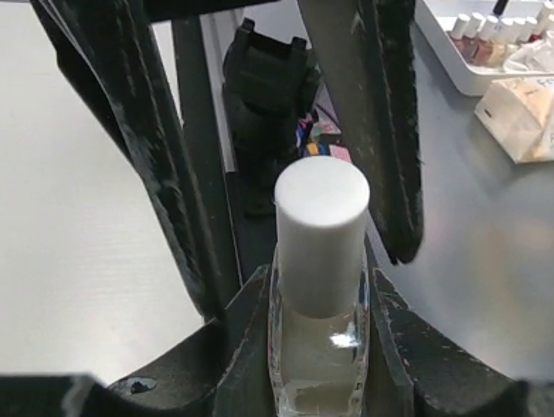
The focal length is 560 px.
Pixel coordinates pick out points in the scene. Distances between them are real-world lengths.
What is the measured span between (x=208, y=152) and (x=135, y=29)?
0.511 metres

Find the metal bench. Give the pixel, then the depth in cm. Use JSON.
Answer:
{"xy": [551, 278], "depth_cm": 55.1}

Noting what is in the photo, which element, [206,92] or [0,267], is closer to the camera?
[0,267]

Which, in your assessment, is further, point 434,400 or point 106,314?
point 106,314

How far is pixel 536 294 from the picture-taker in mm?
536

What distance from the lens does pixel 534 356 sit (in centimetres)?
49.1

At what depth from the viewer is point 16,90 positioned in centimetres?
60.7

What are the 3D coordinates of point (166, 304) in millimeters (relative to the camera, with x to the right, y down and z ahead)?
(-92, 80, 477)

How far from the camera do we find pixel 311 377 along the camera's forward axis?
0.115 m

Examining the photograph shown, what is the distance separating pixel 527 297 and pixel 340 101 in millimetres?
484

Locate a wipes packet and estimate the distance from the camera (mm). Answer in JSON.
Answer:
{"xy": [544, 115], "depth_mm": 618}

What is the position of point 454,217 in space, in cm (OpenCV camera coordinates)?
(19.0, 1.0, 58.2)

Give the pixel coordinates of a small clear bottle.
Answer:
[318, 363]

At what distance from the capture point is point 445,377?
0.077 meters

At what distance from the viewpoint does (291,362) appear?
11.3cm

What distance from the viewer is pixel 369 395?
0.114m

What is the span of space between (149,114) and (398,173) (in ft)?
0.145

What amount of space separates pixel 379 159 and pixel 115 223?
44.9cm

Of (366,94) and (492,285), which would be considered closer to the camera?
(366,94)

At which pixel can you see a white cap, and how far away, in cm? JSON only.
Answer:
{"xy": [322, 236], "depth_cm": 8.8}

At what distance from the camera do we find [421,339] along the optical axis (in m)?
0.095
